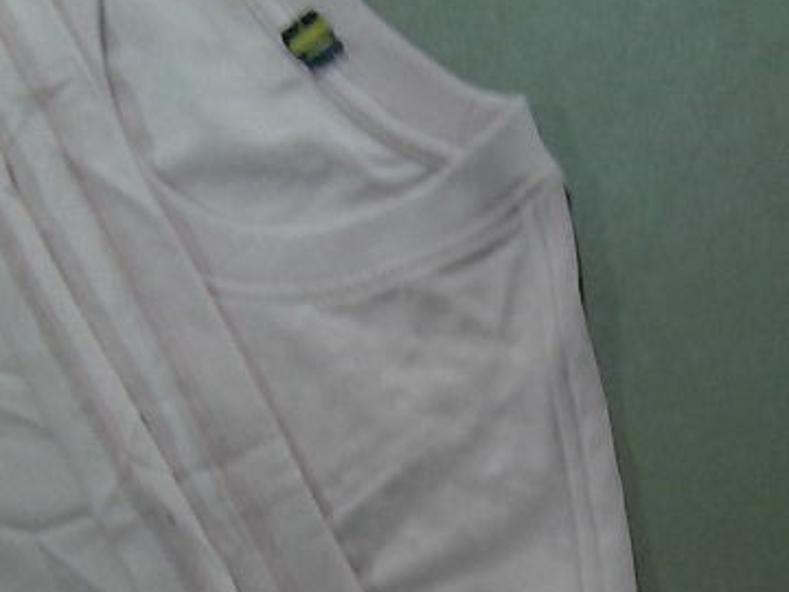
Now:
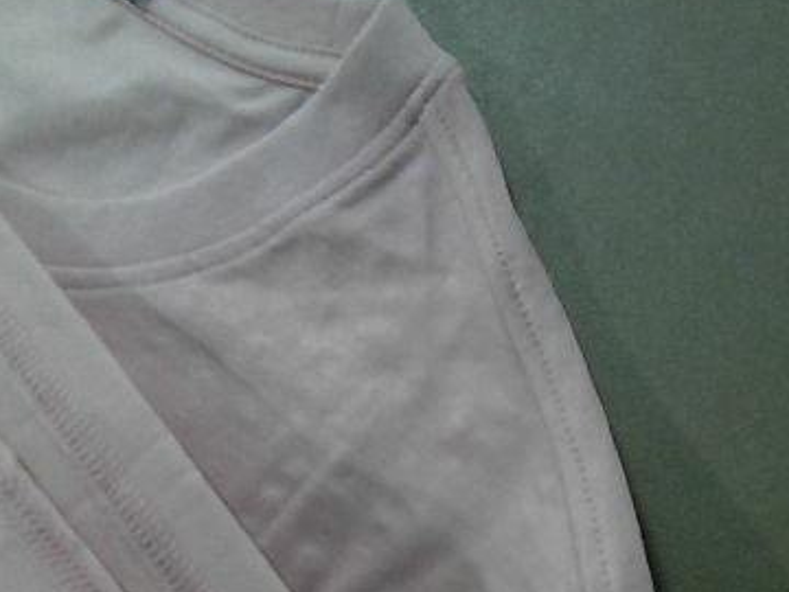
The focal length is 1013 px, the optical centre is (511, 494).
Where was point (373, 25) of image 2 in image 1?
[498, 125]
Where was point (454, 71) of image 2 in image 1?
[556, 177]
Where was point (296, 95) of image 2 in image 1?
[423, 172]
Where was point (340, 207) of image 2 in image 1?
[438, 271]
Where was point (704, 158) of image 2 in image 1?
[744, 294]
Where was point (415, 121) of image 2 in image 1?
[514, 211]
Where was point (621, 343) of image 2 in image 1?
[640, 432]
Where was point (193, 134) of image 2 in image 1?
[335, 188]
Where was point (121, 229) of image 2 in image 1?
[261, 252]
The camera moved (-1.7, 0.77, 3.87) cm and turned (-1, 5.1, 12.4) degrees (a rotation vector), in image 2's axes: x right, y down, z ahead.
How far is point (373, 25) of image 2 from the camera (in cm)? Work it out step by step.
Same point in image 1: (498, 125)
Lens distortion: small
Without the rotation = (498, 125) rotated by (1, -5.1, -12.4) degrees = (325, 123)
Disparity in y = 123 − 25 = 98 px
Pixels from centre = 123 − 494 = -371 px
Depth = (focal length × move down − pixels from centre × move ahead) ÷ disparity = (1013 × 0.77 − (-371) × 3.87) ÷ 98 = (780.01 − (-1435.77)) ÷ 98 = 2215.78 ÷ 98 = 22.6 cm
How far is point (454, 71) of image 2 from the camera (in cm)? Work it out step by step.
Same point in image 1: (556, 177)
Lens distortion: small
Without the rotation = (556, 177) rotated by (1, -5.1, -12.4) degrees = (395, 164)
Disparity in y = 164 − 71 = 93 px
Pixels from centre = 164 − 494 = -330 px
Depth = (focal length × move down − pixels from centre × move ahead) ÷ disparity = (1013 × 0.77 − (-330) × 3.87) ÷ 93 = (780.01 − (-1277.1)) ÷ 93 = 2057.11 ÷ 93 = 22.1 cm
